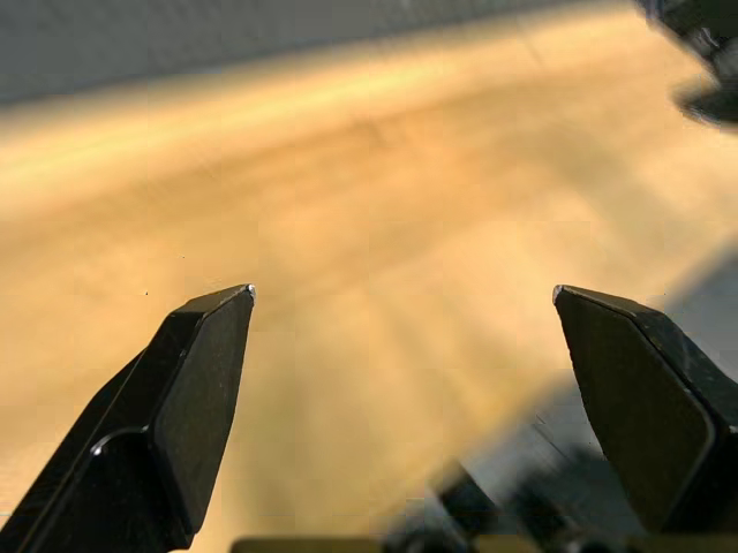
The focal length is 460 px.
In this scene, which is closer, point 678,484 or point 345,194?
point 678,484

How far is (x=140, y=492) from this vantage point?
0.205 feet

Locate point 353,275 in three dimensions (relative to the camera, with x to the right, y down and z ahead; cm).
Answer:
(-0.8, -0.1, 23.3)

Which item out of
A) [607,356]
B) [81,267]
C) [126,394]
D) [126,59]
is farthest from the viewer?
[126,59]

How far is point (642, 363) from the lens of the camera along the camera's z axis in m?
0.07

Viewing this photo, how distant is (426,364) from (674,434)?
0.15 meters

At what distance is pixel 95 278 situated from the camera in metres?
0.21

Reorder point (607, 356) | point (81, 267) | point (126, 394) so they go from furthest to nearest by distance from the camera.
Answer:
point (81, 267) > point (607, 356) > point (126, 394)

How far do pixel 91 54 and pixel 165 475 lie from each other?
0.29m

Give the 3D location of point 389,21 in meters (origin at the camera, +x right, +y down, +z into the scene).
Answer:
(0.017, -0.210, 0.368)

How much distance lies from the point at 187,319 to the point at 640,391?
0.08m

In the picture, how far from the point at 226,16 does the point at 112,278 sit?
0.19m

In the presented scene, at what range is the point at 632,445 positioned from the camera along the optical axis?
0.08 metres

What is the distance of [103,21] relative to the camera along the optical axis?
257 mm

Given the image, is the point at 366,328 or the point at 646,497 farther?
the point at 366,328

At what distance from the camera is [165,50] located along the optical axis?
285mm

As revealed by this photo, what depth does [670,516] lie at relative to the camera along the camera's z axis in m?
0.07

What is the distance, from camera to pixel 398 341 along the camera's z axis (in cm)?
21.8

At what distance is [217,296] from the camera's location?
3.76 inches

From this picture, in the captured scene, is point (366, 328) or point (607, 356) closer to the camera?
point (607, 356)

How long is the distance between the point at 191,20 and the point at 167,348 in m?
0.28

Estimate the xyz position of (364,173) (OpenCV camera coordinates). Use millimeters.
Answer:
(-2, -64, 276)

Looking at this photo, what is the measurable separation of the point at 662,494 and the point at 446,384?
145 mm
